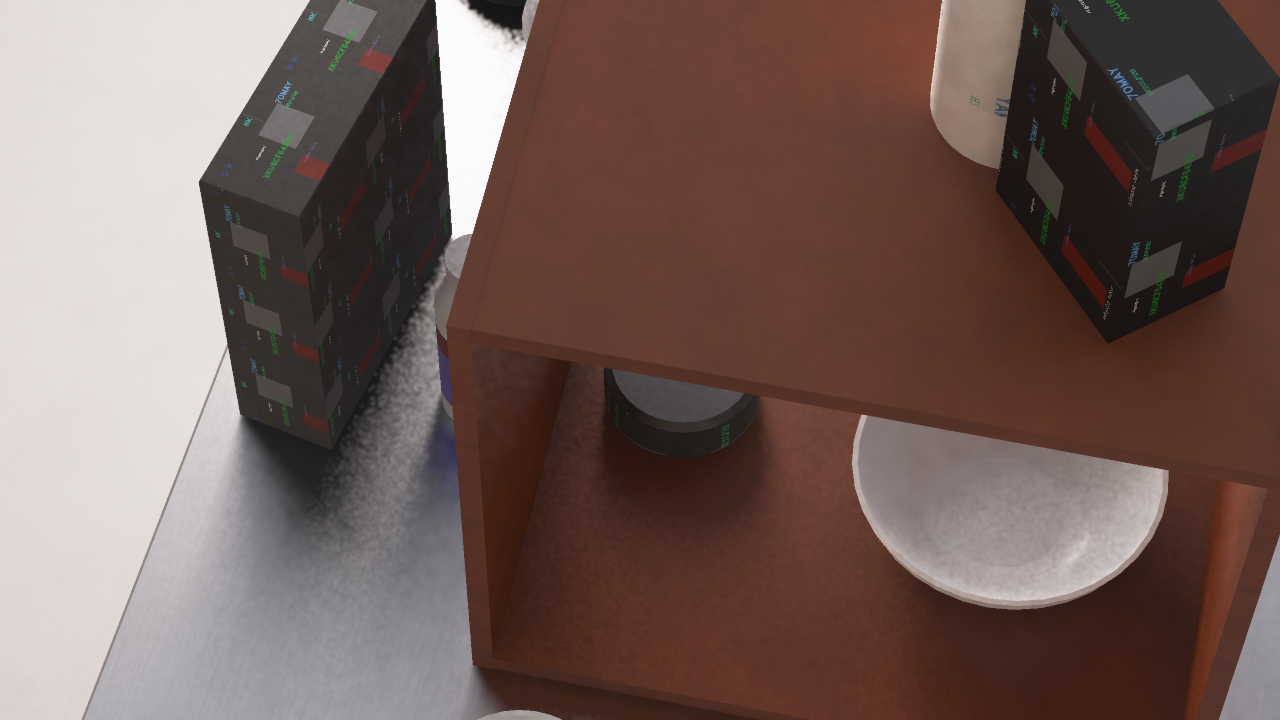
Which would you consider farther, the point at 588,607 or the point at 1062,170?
the point at 588,607

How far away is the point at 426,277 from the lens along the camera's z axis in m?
1.956

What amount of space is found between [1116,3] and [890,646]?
1.593ft

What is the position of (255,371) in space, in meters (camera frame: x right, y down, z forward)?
(-0.206, 0.006, 1.861)

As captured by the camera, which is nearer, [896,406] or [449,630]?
[896,406]

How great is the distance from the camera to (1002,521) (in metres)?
1.860

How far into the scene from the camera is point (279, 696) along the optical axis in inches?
71.66

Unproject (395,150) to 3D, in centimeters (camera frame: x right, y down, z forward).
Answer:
(-12.8, -10.9, 181.8)

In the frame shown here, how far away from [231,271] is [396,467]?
6.72 inches

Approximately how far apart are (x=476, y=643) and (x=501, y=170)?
0.318 m

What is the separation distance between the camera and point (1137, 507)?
1.836 m

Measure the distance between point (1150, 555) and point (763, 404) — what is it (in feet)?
0.738

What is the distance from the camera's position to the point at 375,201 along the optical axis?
181.6cm

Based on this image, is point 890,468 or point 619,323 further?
point 890,468

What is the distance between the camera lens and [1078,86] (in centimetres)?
145.8

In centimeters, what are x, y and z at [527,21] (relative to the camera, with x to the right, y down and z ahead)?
(-6.5, -19.4, 199.8)

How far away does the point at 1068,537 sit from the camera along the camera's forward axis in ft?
6.085

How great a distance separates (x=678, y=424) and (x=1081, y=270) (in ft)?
1.217

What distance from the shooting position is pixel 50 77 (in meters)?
2.779

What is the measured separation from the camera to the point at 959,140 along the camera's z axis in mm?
1594

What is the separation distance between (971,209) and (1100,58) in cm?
16.6
